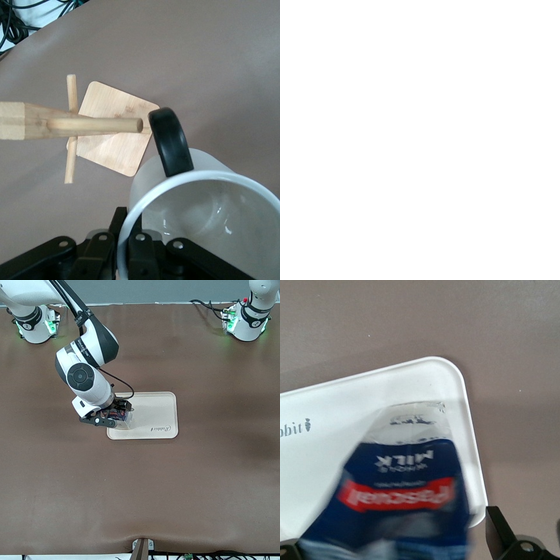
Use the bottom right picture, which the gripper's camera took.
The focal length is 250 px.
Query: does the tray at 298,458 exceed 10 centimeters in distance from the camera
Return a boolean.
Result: True
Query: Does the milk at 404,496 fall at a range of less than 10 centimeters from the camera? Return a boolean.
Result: False
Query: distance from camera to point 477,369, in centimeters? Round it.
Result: 27 centimeters.
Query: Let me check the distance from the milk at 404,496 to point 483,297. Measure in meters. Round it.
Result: 0.21 meters.
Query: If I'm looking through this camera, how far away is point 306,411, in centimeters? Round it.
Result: 29 centimeters.
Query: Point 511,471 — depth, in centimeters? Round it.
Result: 30 centimeters.
